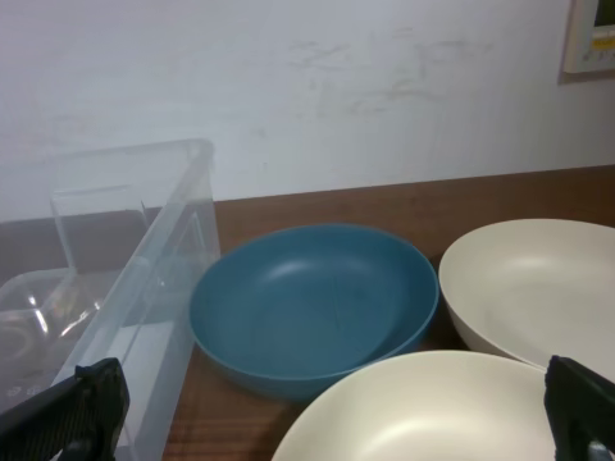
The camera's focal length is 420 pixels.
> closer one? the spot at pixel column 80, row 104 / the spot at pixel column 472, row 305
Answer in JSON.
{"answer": "spot at pixel column 472, row 305"}
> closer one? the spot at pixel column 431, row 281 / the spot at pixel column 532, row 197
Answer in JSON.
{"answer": "spot at pixel column 431, row 281"}
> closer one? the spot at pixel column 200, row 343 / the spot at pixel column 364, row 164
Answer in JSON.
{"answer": "spot at pixel column 200, row 343"}
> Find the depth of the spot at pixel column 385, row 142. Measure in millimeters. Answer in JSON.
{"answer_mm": 585}
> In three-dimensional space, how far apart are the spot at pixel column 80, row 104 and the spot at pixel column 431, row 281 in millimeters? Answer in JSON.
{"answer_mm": 518}
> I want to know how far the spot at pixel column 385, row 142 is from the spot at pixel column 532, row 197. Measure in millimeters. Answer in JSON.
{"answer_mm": 209}
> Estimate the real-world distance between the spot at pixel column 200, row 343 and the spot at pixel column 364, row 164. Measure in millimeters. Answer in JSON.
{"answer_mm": 387}
